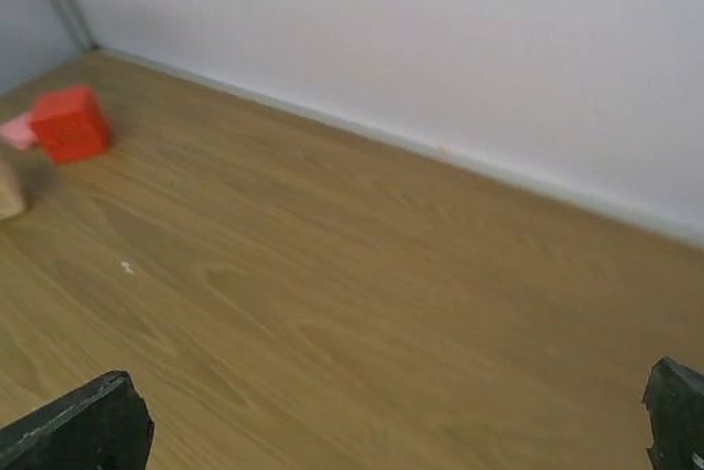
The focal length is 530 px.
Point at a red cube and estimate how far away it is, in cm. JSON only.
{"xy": [69, 125], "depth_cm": 58.2}
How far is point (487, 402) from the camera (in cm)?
35.3
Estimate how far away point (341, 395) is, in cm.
36.8
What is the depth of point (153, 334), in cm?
42.1
